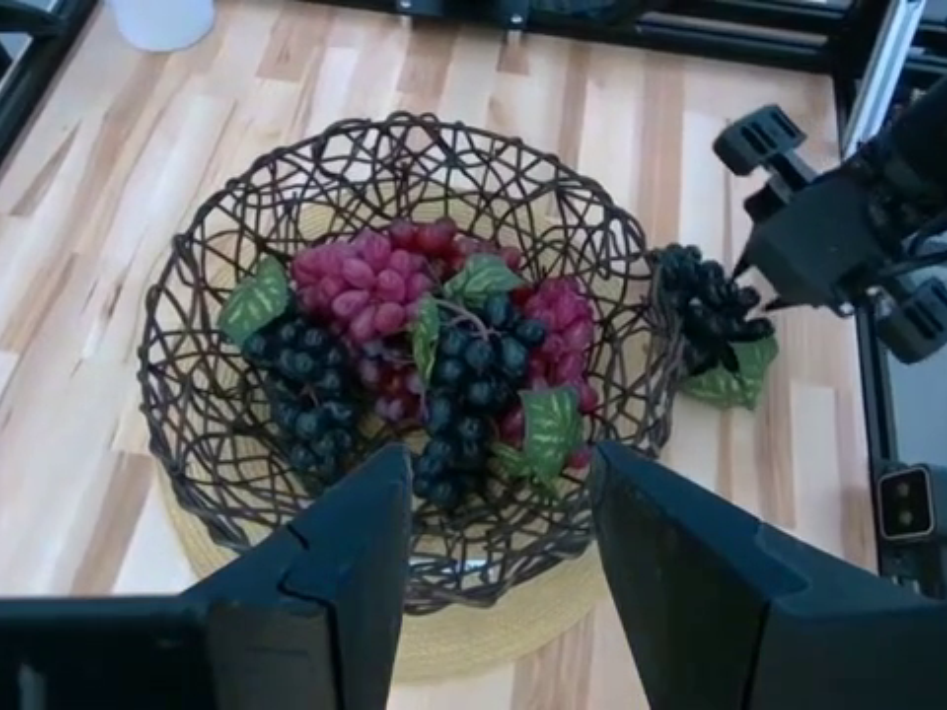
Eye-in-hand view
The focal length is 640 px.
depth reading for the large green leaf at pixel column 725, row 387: 458 millimeters.
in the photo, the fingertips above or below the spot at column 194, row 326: Below.
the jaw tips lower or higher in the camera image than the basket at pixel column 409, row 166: Lower.
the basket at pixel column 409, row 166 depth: 454 millimeters.
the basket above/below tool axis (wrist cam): 31 millimeters up.
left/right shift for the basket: 34 millimeters left.
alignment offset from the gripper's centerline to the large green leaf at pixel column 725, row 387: 193 millimeters right, 118 millimeters down.
